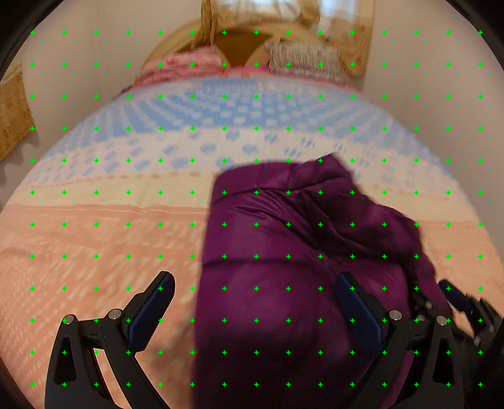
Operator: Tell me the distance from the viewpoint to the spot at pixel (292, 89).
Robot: 685 mm
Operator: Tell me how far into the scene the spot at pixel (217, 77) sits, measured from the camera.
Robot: 860 mm
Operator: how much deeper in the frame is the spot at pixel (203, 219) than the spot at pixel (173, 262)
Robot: 37 mm
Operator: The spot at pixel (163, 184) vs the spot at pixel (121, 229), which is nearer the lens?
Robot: the spot at pixel (121, 229)
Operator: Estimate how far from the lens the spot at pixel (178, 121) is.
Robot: 408 mm
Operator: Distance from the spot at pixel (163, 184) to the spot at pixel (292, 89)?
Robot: 714 mm
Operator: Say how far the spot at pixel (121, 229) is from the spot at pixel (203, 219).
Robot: 112 mm
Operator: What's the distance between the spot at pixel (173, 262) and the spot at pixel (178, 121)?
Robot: 372 mm
